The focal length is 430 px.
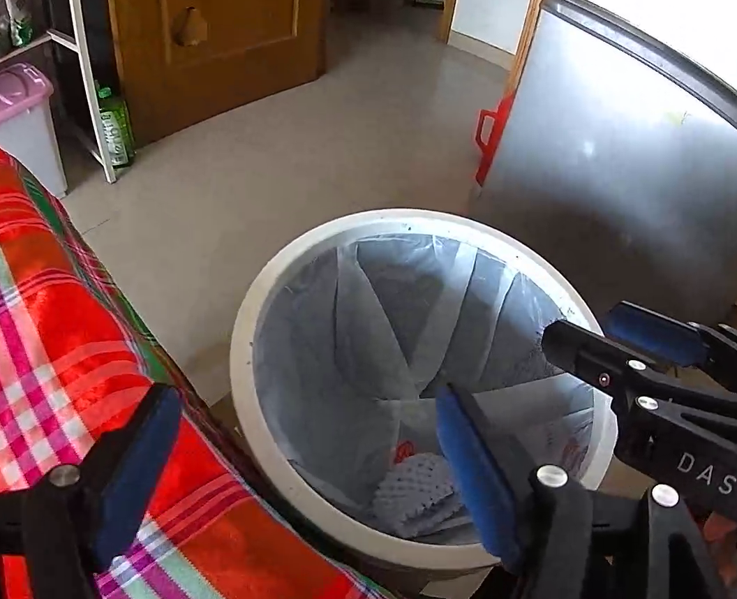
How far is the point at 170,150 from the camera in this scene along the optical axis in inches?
42.60

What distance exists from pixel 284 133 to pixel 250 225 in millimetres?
429

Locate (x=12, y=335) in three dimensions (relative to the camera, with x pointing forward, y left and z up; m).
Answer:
(0.145, 0.159, -0.019)

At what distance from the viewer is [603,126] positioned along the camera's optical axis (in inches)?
19.91

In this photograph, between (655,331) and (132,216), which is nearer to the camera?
(655,331)

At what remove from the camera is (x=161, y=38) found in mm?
897

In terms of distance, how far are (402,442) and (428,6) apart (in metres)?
3.52

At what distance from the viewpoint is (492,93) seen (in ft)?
5.84

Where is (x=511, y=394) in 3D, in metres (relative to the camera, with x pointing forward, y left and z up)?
(0.336, -0.119, -0.078)

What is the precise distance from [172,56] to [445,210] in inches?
34.26

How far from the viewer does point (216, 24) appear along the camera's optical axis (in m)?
1.00

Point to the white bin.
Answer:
(243, 368)

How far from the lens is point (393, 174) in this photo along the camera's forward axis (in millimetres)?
1175

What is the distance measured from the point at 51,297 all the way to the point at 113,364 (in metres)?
0.05

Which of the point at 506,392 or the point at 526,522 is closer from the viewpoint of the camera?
the point at 526,522

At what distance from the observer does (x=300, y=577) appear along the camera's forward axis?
0.407 feet

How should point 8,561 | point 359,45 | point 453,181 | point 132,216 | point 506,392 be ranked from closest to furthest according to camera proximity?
1. point 8,561
2. point 506,392
3. point 132,216
4. point 453,181
5. point 359,45

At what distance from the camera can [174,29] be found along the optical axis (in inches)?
35.74
